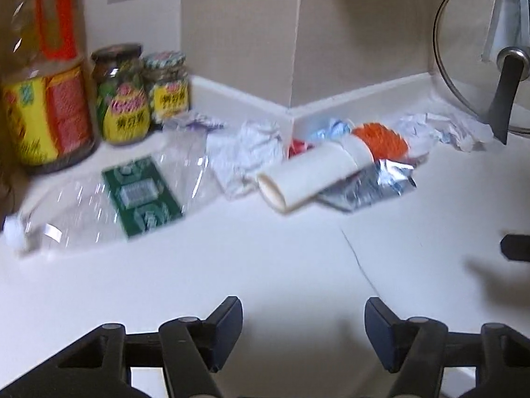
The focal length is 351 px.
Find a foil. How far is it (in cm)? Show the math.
Pixel: (367, 185)
Endpoints: (361, 172), (372, 205)
Apparent span = √((372 - 361)² + (205 - 172)²) = 35 px
Physical span ≈ 3.4 cm
Depth = focal length · physical span / apparent span = 351 · 3.4 / 35 = 34.1 cm
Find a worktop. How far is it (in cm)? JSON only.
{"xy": [295, 259], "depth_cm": 27.9}
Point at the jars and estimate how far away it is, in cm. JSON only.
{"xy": [145, 93], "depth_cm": 39.5}
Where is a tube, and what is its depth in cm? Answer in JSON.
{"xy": [307, 178], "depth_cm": 31.0}
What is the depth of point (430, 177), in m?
0.410
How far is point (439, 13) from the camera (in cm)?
51.7
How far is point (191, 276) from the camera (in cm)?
25.3
